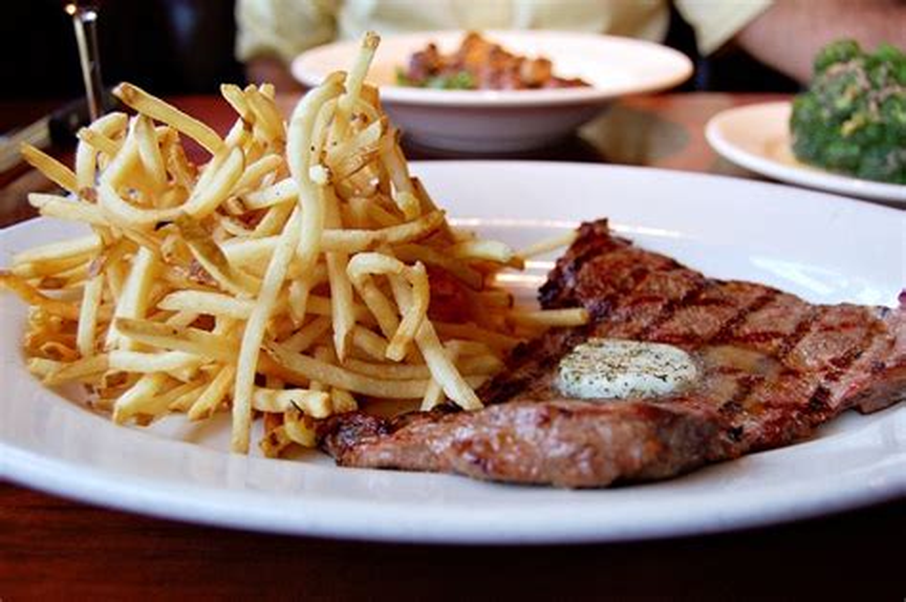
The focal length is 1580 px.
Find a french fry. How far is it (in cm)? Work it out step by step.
Position in the image: (169, 115)
Edge pixels: (117, 86), (222, 146)
Size in the image = √((222 − 117)² + (146 − 86)²) = 121 px
Physical size ≈ 4.4 cm
Depth = focal length × physical size / size in the image = 1580 × 4.4 / 121 = 57.5 cm
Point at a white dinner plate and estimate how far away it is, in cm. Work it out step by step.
Position in the image: (507, 104)
Edge pixels: (301, 81), (690, 73)
Size in the image = √((690 − 301)² + (81 − 73)²) = 389 px
Physical size ≈ 21.8 cm
Depth = focal length × physical size / size in the image = 1580 × 21.8 / 389 = 88.5 cm
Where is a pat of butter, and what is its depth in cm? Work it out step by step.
Position in the image: (624, 369)
Edge pixels: (557, 373), (696, 367)
Size in the image = √((696 − 557)² + (373 − 367)²) = 139 px
Physical size ≈ 5.0 cm
Depth = focal length × physical size / size in the image = 1580 × 5.0 / 139 = 56.8 cm
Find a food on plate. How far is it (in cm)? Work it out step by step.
Position in the image: (480, 69)
Edge pixels: (398, 69), (587, 83)
Size in the image = √((587 − 398)² + (83 − 69)²) = 190 px
Physical size ≈ 11.6 cm
Depth = focal length × physical size / size in the image = 1580 × 11.6 / 190 = 96.5 cm
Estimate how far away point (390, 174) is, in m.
0.60
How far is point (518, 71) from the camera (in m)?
0.95
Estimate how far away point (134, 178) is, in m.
0.58
